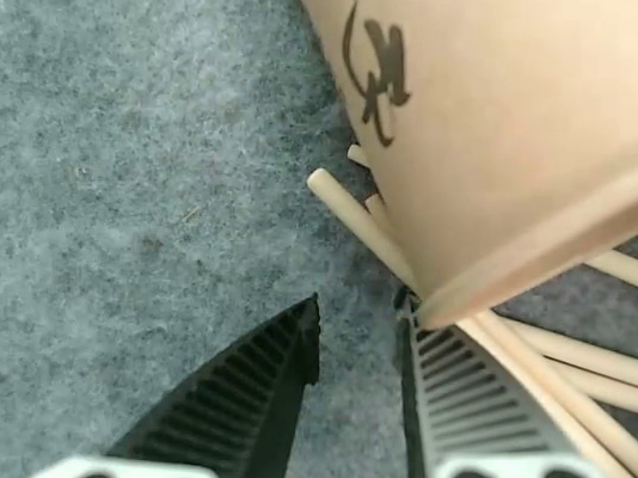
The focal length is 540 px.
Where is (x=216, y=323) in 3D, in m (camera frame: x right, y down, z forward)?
(-0.026, 0.022, 0.140)

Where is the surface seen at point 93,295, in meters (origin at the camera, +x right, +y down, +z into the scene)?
(-0.060, 0.015, 0.147)

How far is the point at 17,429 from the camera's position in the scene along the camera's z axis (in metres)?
0.149

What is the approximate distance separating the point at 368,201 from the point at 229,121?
43 millimetres

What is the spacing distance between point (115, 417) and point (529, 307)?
10.8 cm

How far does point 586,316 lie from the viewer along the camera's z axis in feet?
0.405

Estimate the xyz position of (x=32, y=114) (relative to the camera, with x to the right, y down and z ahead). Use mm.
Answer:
(-80, -35, 154)

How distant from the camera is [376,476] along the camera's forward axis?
0.131 metres

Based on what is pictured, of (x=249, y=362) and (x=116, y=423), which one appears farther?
(x=116, y=423)

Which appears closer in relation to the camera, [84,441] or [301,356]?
[301,356]

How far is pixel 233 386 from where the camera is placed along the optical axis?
0.321ft

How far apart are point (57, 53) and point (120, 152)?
0.035 meters

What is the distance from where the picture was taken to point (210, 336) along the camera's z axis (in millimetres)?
140

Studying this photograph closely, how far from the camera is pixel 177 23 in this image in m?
0.147

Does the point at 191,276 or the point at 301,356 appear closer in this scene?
the point at 301,356

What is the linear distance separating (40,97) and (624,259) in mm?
157

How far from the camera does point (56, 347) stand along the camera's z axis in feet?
0.486

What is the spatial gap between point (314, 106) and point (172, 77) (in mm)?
40

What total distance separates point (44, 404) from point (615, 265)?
0.485ft

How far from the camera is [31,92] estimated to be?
15.5 cm

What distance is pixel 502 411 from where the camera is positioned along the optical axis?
0.279 feet
